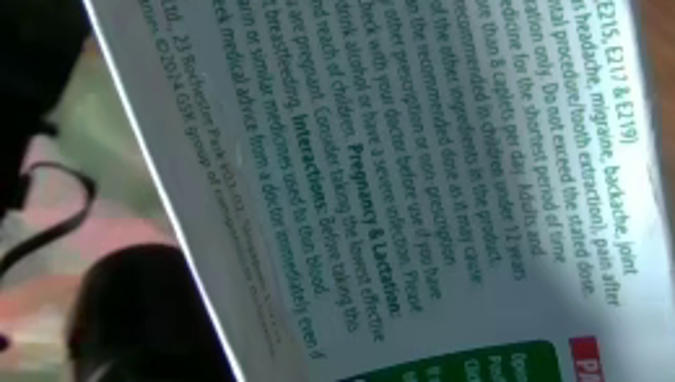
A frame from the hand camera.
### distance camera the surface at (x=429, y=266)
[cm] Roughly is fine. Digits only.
8

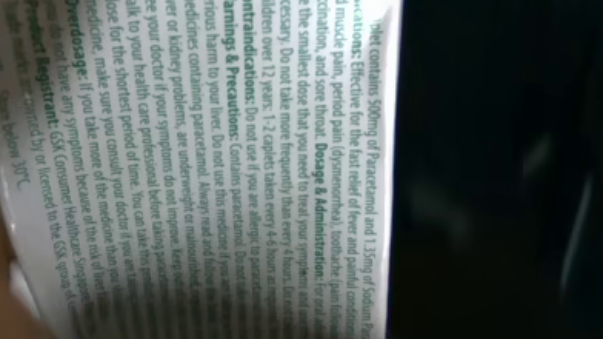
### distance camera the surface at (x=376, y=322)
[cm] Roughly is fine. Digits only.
7

